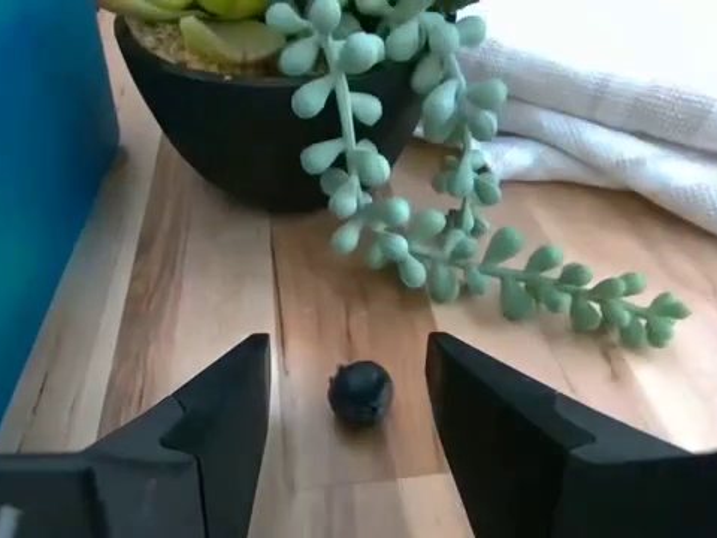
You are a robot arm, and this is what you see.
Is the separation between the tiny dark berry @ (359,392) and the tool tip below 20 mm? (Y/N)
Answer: Y.
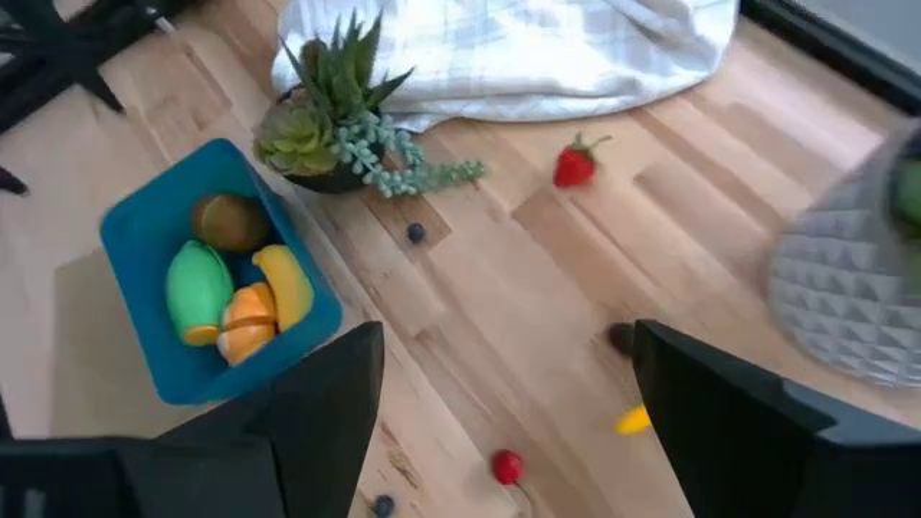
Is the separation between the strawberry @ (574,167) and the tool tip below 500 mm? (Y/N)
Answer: Y.
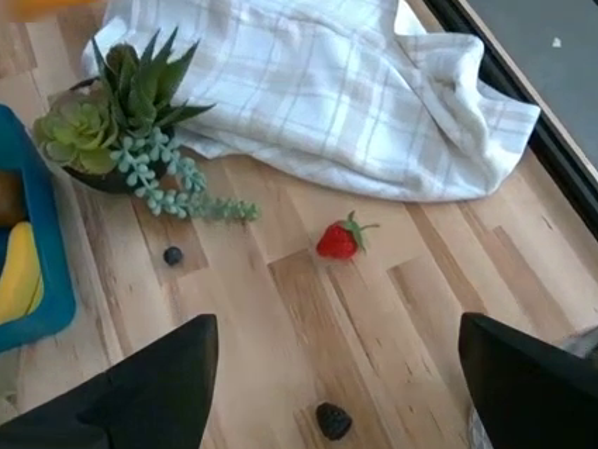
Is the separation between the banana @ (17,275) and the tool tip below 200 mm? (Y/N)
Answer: N.
